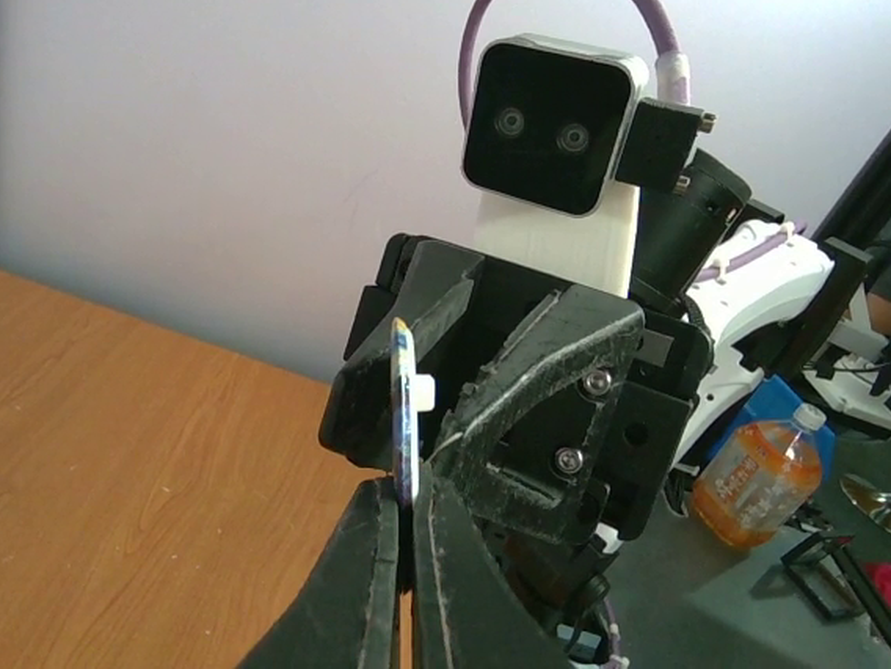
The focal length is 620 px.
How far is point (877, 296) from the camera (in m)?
0.577
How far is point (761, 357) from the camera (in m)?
0.462
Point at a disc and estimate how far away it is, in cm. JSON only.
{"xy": [402, 387], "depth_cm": 8.8}
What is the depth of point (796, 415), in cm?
74.5
